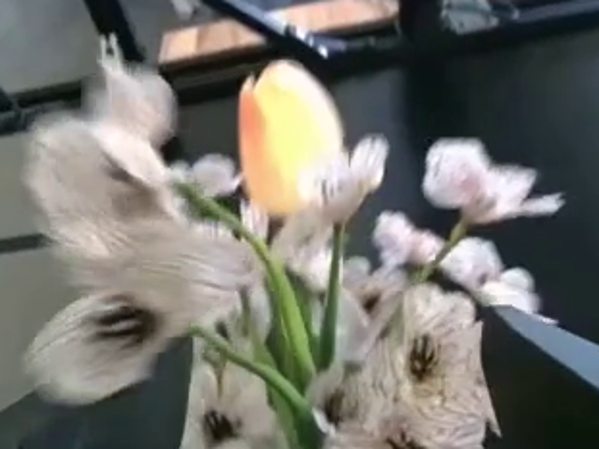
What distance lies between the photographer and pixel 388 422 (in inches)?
5.43

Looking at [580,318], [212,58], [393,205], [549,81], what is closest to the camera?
[580,318]

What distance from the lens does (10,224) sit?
81.05 inches

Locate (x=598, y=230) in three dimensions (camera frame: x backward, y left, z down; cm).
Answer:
(-54.0, -25.8, 0.5)

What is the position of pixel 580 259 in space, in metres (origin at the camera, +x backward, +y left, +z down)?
(-0.523, -0.235, 0.029)

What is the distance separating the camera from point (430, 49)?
0.761 meters

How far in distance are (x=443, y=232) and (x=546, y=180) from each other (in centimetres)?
11.4

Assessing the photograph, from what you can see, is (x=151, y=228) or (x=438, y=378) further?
(x=438, y=378)

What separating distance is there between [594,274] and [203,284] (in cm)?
48.7

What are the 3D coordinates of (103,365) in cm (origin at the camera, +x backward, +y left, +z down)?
(-7.8, 2.5, 1.8)

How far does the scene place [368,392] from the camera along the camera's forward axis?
0.463 ft

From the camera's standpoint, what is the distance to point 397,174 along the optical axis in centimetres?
63.3

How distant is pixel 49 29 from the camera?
2.922m

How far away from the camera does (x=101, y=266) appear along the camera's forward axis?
0.092 meters

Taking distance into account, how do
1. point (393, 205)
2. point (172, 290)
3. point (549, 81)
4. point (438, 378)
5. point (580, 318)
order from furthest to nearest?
point (549, 81), point (393, 205), point (580, 318), point (438, 378), point (172, 290)

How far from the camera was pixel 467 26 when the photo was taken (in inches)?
29.61

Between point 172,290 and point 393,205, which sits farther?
point 393,205

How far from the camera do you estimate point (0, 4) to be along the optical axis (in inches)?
127.77

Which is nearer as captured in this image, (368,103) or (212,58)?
(368,103)

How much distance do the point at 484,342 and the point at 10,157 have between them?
2.506m

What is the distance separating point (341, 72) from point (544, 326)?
0.709 meters

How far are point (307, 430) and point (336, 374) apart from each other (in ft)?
0.046

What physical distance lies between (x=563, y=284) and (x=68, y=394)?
501 millimetres
